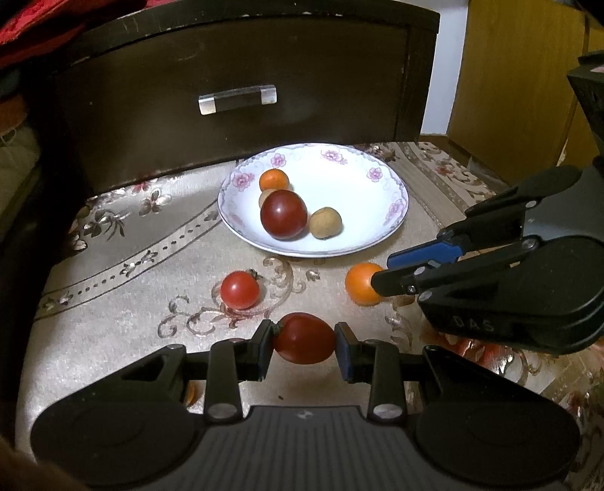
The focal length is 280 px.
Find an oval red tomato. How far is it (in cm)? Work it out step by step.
Pixel: (304, 338)
Edge pixels: (299, 364), (312, 314)
Size in the image = sqrt((312 - 299)**2 + (364 - 314)**2) = 52 px
Physical size ~ 2.6 cm
Distance = focal length * physical size / size in the image = 280 * 2.6 / 52 = 14.0 cm
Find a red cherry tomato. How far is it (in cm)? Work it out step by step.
Pixel: (240, 290)
Edge pixels: (232, 272), (248, 310)
Size in the image = sqrt((248 - 232)**2 + (310 - 272)**2) = 41 px
Physical size ~ 3.0 cm
Distance = focal length * physical size / size in the image = 280 * 3.0 / 41 = 20.5 cm
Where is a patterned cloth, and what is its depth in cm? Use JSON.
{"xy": [113, 340], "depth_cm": 18.0}
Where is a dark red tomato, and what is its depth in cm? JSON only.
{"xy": [283, 213], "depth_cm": 22.2}
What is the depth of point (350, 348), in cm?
10.8
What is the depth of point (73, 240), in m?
0.255
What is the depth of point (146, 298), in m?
0.210
